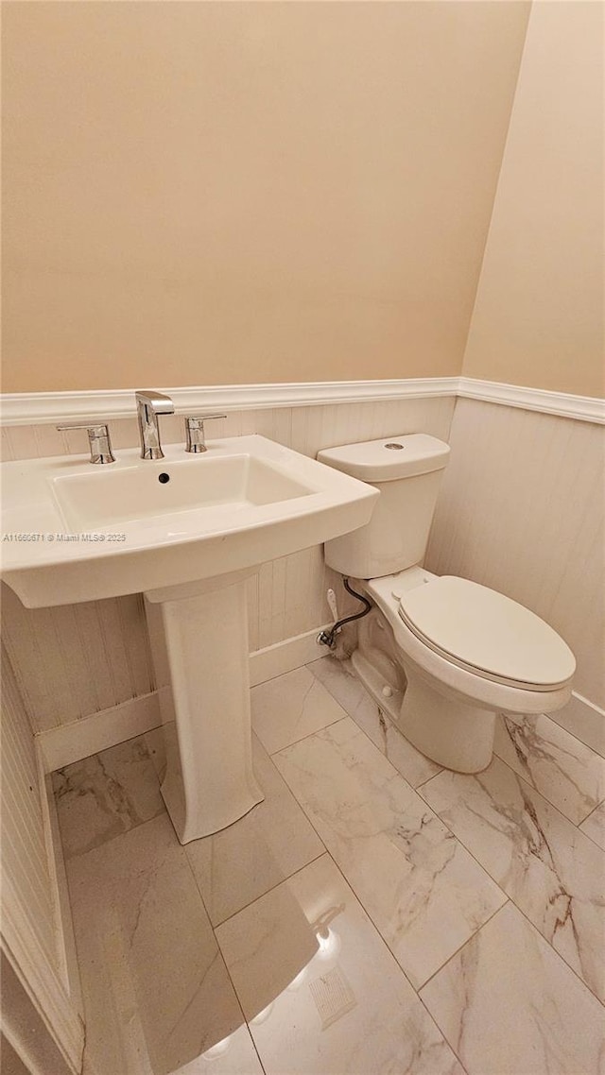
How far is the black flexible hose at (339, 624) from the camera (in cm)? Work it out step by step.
Edge pixels: (348, 579), (319, 644)
Actual size ≈ 24.1 cm
Apparent size = sqrt((348 - 319)^2 + (644 - 579)^2) = 71 px
Focal length ≈ 440 px
Distance = focal length * actual size / apparent size = 440 * 24.1 / 71 = 149.4 cm
